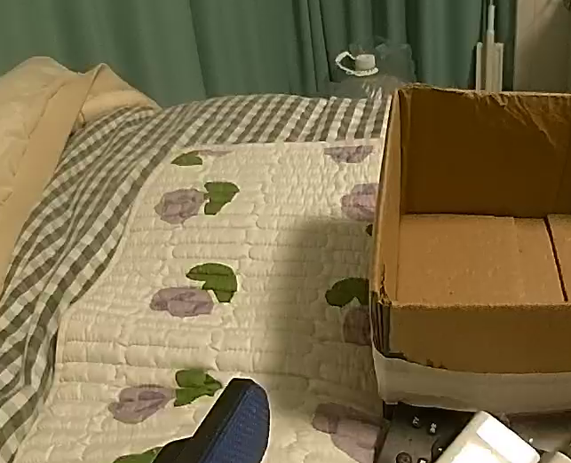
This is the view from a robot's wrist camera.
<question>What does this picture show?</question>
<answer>An open, empty cardboard box stands beside a bed with a quilted floral cover and a checked sheet, with green curtains behind and a dark blue object at the bottom edge.</answer>
<question>In terms of depth, which comes first from the camera: point (395, 43) or the spot @ (407, 442)? Tell me briefly.</question>
<answer>The spot @ (407, 442) is closest.</answer>
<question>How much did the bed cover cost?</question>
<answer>Can't tell from the photo</answer>
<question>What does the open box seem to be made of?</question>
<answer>Brown cardboard</answer>
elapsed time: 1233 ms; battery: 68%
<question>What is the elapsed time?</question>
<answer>1233 ms</answer>
